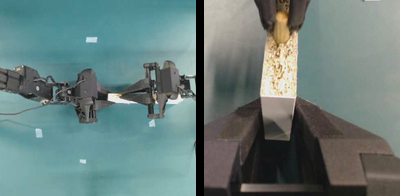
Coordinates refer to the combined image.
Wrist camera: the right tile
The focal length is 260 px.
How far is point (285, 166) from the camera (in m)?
0.13
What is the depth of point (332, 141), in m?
0.08
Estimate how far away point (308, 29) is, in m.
0.17
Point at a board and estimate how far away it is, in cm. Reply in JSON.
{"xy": [279, 69], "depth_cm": 11.8}
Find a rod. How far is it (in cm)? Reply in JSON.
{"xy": [282, 29], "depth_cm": 11.7}
